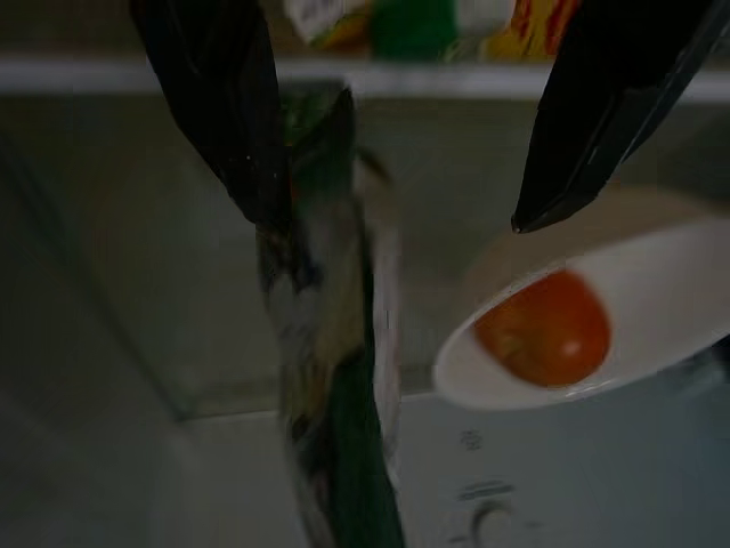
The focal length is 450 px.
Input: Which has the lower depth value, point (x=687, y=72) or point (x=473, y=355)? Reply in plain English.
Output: That would be point (x=687, y=72).
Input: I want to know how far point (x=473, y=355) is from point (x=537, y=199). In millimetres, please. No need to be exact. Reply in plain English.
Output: About 159 millimeters apart.
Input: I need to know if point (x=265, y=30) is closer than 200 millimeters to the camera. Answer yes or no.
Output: yes
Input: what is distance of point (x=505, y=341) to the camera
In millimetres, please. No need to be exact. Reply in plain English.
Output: The depth is 222 millimeters.
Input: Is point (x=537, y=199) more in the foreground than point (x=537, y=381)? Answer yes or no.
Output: yes
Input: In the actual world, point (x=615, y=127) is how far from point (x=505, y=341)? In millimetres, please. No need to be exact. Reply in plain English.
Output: About 161 millimeters, straight-line.
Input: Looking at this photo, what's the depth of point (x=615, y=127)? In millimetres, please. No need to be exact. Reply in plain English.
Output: Roughly 73 millimeters.
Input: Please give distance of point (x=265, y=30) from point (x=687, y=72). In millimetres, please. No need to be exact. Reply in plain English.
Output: Close to 66 millimeters.
